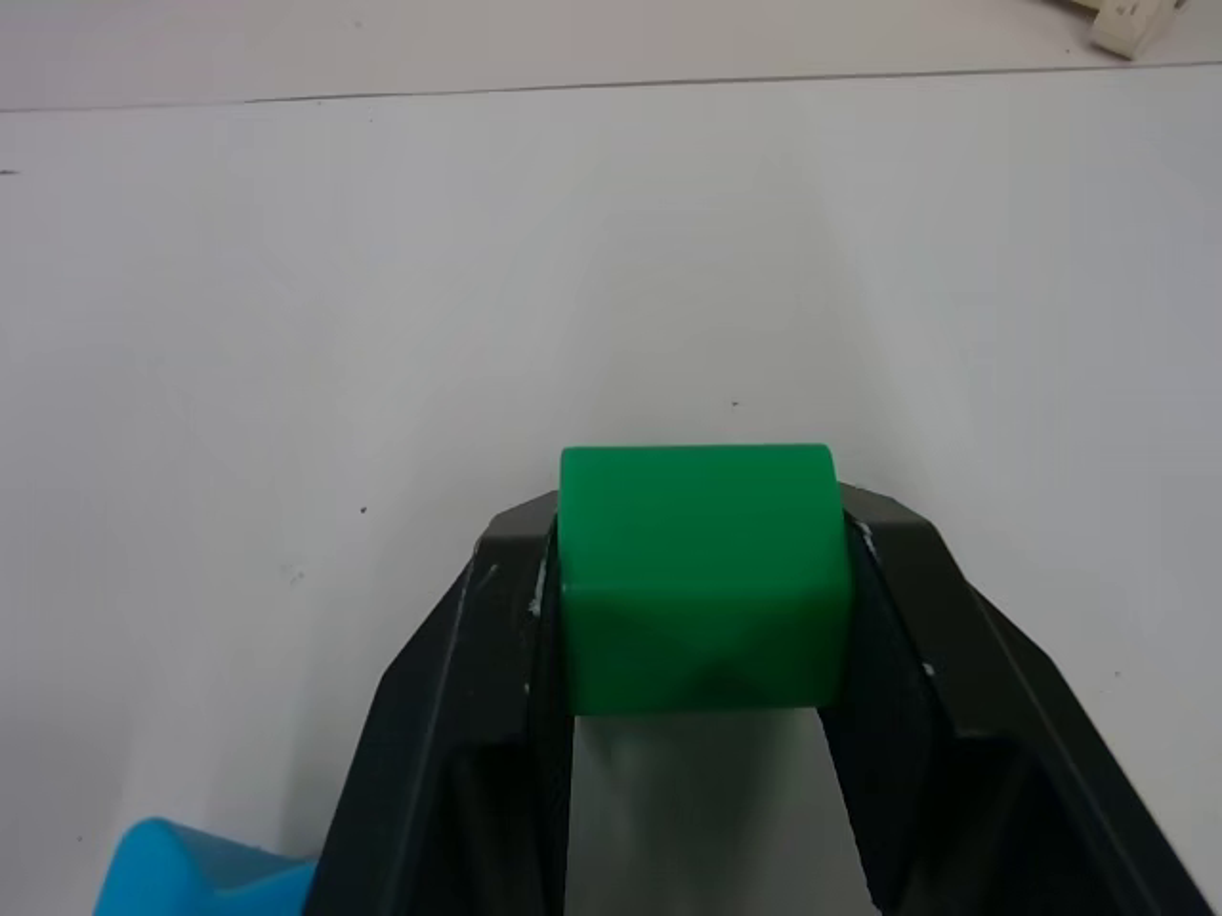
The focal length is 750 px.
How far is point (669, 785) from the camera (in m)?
0.09
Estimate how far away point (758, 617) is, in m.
0.07
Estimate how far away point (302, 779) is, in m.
0.10
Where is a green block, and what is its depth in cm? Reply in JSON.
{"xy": [707, 581], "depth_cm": 7.1}
